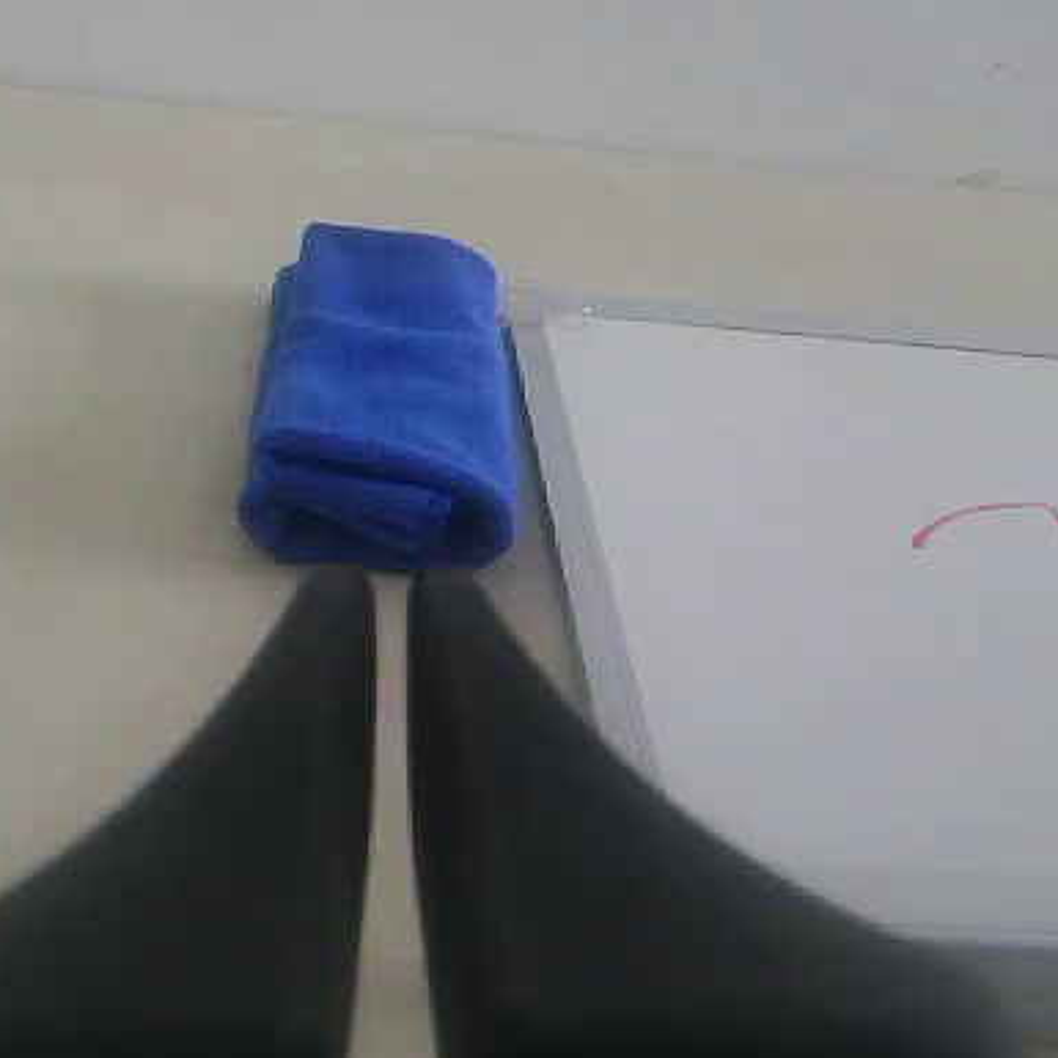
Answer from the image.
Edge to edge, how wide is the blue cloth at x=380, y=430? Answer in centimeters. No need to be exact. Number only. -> 8
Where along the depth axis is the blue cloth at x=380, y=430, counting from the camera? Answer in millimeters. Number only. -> 395
